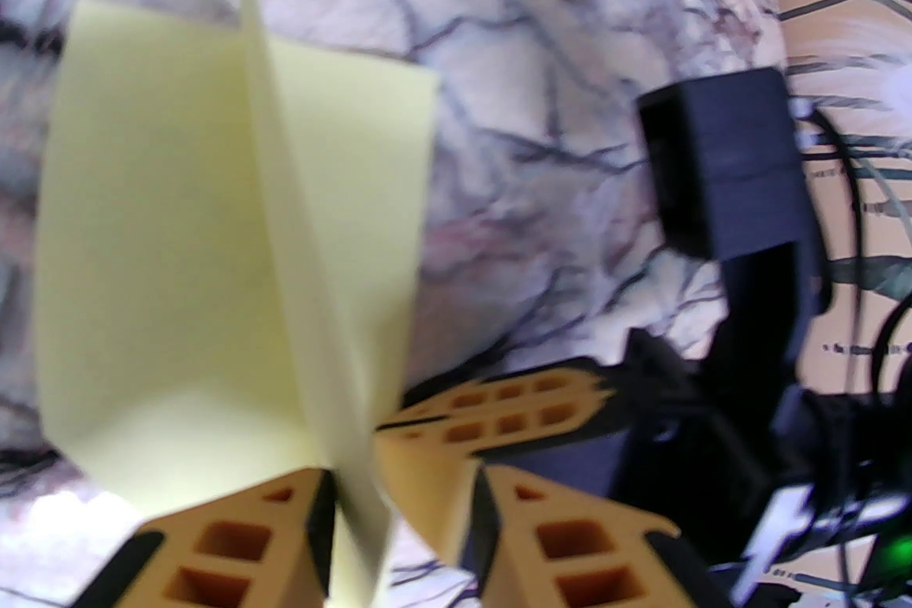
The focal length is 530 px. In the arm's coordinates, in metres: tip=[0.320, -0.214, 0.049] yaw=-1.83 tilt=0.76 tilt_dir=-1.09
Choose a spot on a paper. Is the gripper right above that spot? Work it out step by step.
Paper: pixel (236, 186)
Spot straight below the gripper: (280, 410)
Error right in the image ≈ -0.012 m
Error up in the image ≈ 0.056 m
Image right, in the arm's axes = (cos(yaw), sin(yaw)) = (cos(-1.83), sin(-1.83)) = (-0.256, -0.967)
Image up, in the arm's axes = (-sin(yaw), cos(yaw)) = (0.967, -0.256)
Move = error right × image right + error up × image up = -0.012 × (-0.256, -0.967) + 0.056 × (0.967, -0.256) = (0.057, -0.003) m
New position = tip + move = (0.320, -0.214) + (0.057, -0.003) = (0.377, -0.217) m
Length of the move = √(0.057² + (-0.003)²) = 0.057 m
Lined up (within 0.02 m)? 0.057 ≥ 0.02, so no
